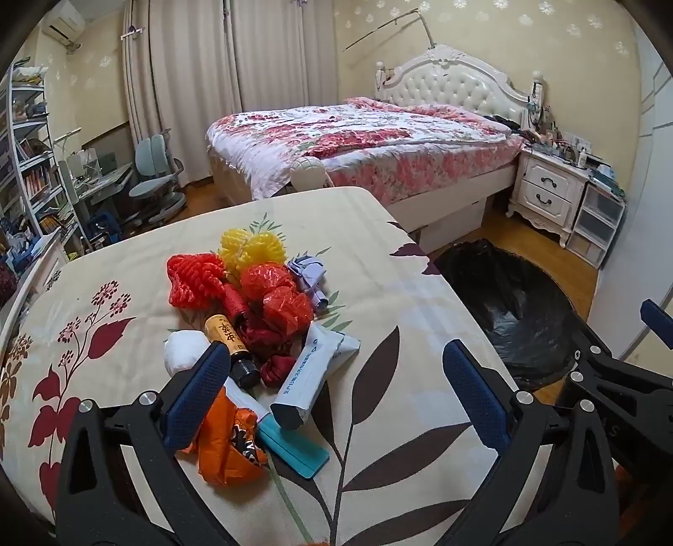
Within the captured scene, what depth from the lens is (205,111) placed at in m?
2.072

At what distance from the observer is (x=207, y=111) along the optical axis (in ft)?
6.841

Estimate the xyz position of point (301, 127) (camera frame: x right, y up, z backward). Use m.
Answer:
(-0.163, 0.657, -1.049)

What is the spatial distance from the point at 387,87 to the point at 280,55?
127.8cm

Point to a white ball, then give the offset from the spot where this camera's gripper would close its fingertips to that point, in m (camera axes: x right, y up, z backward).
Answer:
(185, 348), offset (-0.110, -0.021, -0.028)

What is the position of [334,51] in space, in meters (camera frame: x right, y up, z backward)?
(-0.037, 2.776, -2.401)

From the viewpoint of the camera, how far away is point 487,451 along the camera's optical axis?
0.124m

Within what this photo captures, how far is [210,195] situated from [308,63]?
195.6cm

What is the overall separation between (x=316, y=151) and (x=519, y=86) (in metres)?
2.008

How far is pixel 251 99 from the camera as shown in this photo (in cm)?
228.3

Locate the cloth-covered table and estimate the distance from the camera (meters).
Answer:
(378, 294), 0.247 meters

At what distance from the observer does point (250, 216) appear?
386mm

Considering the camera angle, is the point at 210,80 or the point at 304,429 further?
the point at 210,80

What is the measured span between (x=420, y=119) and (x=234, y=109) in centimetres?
203.3

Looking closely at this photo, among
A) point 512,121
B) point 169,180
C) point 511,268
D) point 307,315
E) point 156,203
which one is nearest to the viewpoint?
point 307,315

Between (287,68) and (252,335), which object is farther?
(287,68)

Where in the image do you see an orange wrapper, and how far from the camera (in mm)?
[229,451], 110 mm

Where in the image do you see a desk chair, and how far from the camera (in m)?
(156,176), 1.913 m

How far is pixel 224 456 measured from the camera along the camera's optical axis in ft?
0.346

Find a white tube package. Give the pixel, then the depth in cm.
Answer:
(311,374), 14.7 cm

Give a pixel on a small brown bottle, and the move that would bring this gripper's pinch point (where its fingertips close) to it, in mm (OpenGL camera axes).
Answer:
(226, 332), offset (-88, -13, -58)

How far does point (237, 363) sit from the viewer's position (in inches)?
6.67

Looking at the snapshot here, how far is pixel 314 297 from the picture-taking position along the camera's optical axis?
0.228m
